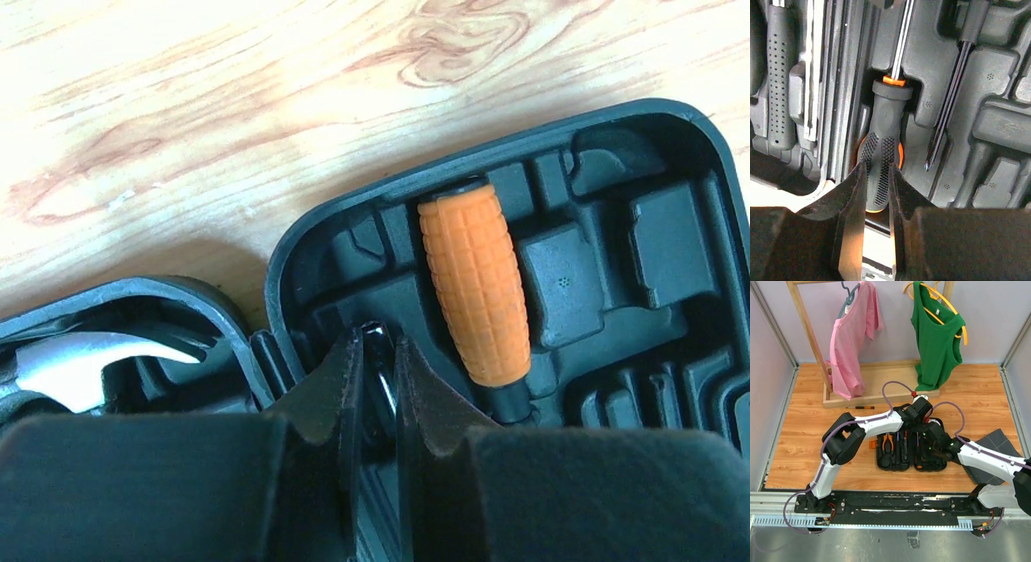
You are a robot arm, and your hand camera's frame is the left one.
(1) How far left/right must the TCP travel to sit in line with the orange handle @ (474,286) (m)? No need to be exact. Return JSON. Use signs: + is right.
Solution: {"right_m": 0.03}
